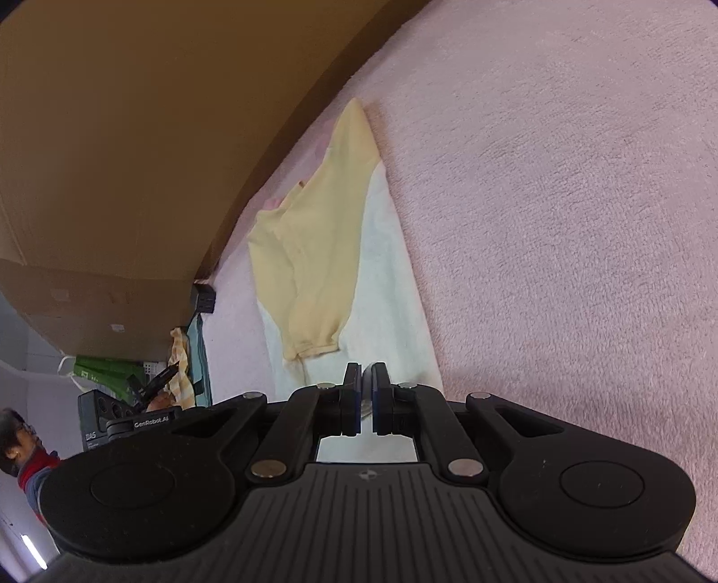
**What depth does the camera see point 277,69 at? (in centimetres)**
24.0 centimetres or so.

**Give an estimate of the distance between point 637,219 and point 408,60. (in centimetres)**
About 20.6 centimetres apart.

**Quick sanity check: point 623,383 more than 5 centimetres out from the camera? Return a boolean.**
true

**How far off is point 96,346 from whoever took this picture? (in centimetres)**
Around 86.5 centimetres.

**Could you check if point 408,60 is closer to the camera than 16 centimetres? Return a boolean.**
false

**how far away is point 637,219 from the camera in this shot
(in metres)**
Estimated at 0.104 metres.

